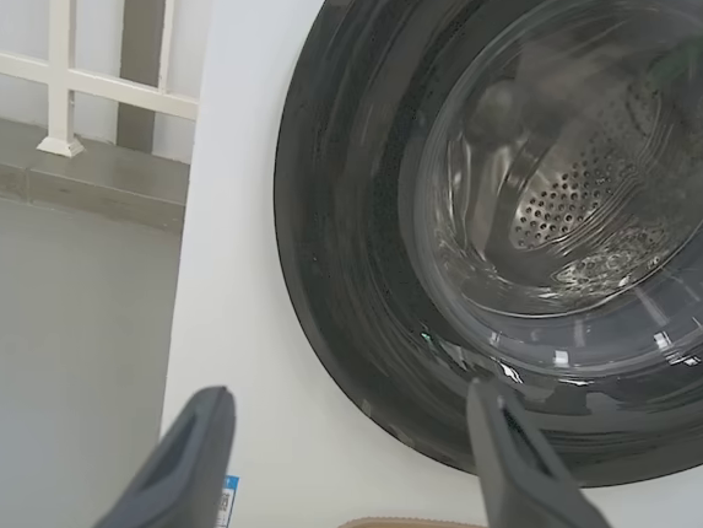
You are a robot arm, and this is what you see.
What's the depth of the point at (601, 217) in this frame?
Answer: about 18.8 in
What's the depth of the point at (400, 220) in this frame?
Answer: about 16.7 in
What's the depth of the point at (611, 150) in this frame?
Answer: about 17.7 in
